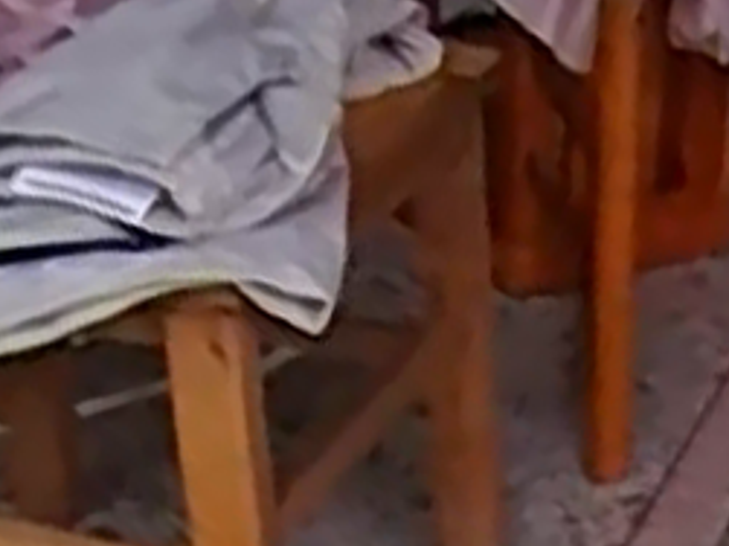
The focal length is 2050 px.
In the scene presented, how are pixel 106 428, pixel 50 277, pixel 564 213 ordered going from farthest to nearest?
pixel 564 213 > pixel 106 428 > pixel 50 277

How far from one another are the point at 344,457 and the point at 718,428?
33.3cm

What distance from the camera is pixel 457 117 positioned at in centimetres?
127.6

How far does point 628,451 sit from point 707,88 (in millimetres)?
436

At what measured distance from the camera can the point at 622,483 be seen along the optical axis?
5.082 ft

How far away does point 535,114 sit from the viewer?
1.80 meters

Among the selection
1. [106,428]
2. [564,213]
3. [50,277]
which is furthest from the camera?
[564,213]

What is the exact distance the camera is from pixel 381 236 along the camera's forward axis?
1388mm

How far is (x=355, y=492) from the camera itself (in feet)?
5.11

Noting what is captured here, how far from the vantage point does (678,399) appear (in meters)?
1.71

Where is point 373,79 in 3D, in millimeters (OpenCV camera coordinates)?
(6, -120, 1283)

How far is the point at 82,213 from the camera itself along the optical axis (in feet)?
3.48

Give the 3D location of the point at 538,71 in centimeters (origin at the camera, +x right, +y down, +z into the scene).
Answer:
(15.0, -17.5, 177.4)

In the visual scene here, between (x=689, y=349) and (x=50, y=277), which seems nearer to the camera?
(x=50, y=277)

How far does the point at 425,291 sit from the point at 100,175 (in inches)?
14.59

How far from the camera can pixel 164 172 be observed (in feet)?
3.42

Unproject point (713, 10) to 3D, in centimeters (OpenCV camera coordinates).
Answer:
(28.6, -21.7, 166.9)

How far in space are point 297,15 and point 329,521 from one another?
44.3 cm

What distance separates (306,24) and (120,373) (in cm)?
46.9

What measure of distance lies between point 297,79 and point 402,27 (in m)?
0.14

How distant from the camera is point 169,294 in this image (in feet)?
3.42

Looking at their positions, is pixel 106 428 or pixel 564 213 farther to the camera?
pixel 564 213
